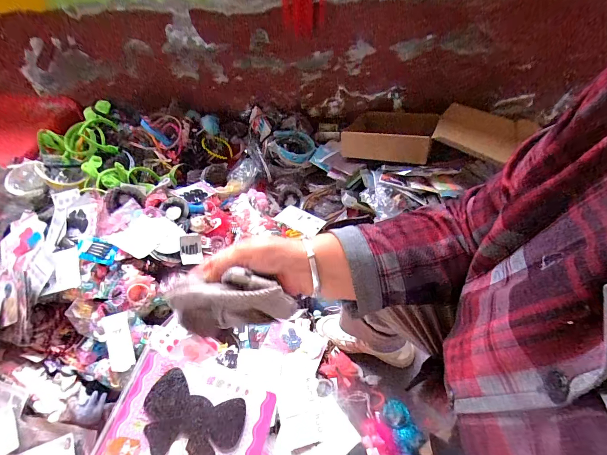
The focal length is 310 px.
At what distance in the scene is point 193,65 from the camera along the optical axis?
1.297 metres

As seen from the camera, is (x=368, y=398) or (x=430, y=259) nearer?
(x=430, y=259)

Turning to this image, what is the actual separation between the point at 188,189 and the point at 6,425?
28.44 inches

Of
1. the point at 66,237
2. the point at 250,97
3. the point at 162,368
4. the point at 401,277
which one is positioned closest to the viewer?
the point at 162,368

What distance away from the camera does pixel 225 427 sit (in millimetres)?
270

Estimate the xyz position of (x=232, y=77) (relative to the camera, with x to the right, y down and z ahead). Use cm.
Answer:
(-30.2, -63.9, 130.8)

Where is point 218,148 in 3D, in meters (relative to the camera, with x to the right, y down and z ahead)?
(-0.360, -0.337, 1.303)

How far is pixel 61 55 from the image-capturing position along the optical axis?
53.99 inches

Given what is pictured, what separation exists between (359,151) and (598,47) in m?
0.881

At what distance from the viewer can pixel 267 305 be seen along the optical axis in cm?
30.6

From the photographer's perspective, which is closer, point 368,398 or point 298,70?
point 368,398

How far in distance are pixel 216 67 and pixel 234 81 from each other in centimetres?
8.6

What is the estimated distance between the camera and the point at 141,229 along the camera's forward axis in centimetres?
86.5

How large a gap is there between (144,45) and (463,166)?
1.328 meters

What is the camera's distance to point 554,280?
0.618 ft

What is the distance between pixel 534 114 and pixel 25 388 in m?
1.793

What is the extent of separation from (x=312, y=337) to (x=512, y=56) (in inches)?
48.08

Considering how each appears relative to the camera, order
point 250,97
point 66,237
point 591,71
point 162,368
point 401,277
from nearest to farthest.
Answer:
point 162,368
point 401,277
point 66,237
point 591,71
point 250,97

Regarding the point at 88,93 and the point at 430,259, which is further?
the point at 88,93

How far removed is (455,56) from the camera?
1.139 metres

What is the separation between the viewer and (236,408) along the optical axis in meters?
0.280

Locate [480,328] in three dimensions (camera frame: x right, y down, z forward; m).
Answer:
(0.137, 0.078, 0.238)

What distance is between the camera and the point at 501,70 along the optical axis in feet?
3.826
